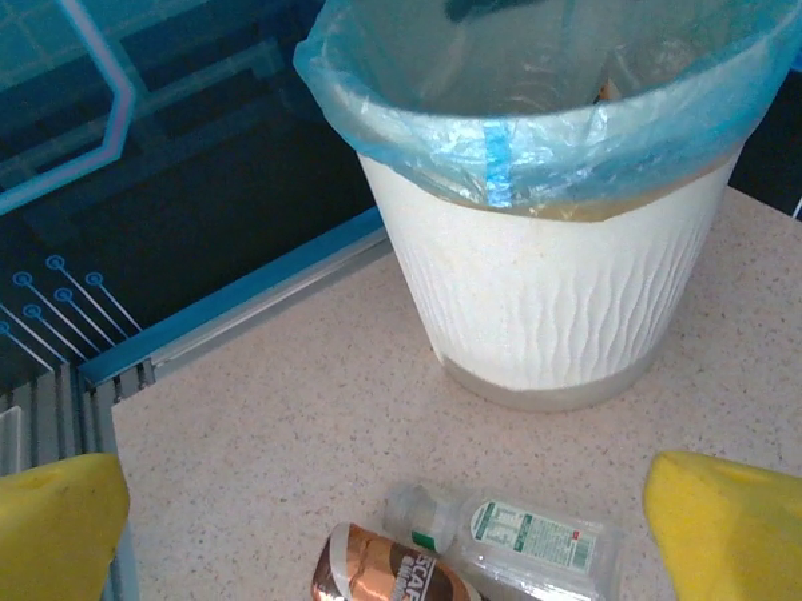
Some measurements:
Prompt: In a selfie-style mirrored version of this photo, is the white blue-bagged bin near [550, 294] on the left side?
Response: yes

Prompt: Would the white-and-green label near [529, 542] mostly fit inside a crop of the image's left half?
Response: no

